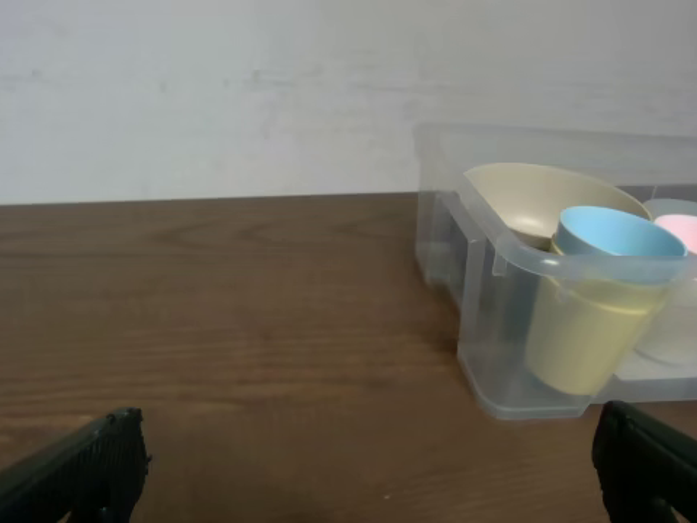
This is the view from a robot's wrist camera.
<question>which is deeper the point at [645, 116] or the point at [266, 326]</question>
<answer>The point at [645, 116]</answer>
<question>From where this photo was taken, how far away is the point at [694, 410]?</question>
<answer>0.339 m</answer>
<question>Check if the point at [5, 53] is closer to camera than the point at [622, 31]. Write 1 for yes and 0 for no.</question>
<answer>1</answer>
